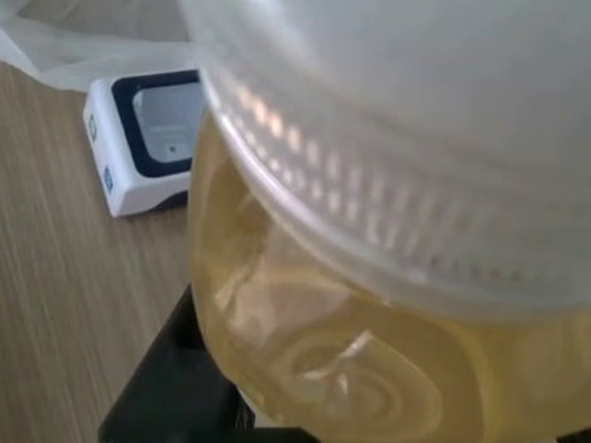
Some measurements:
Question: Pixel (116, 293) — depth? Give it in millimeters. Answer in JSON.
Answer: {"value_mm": 327}

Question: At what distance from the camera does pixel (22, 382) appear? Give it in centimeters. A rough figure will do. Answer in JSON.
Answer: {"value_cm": 29}

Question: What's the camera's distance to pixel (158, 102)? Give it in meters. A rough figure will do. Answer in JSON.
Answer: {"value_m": 0.34}

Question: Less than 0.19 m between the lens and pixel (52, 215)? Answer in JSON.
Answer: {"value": false}

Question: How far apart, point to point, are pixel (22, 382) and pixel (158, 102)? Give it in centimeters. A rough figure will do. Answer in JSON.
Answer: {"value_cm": 19}

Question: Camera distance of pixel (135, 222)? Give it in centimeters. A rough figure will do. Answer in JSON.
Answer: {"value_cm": 35}

